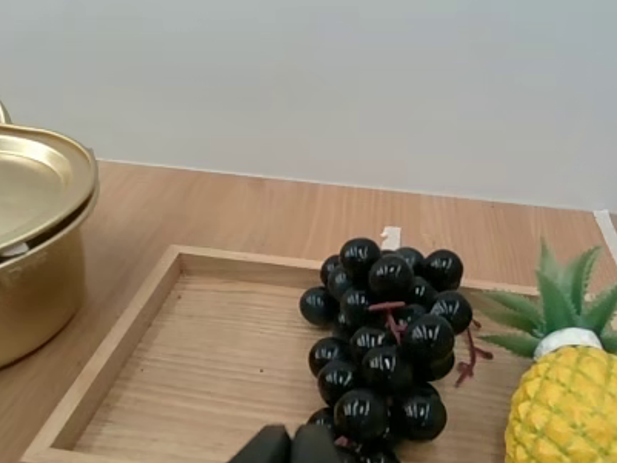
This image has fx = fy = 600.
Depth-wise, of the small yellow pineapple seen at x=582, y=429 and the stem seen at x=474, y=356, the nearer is the small yellow pineapple.
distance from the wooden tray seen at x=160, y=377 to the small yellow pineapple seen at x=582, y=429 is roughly 7.6 inches
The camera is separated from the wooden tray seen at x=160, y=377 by 11.5 inches.
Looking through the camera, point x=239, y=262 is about 14.0 inches away.
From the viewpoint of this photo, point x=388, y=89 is 17.5 inches away.
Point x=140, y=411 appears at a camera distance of 10.8 inches.
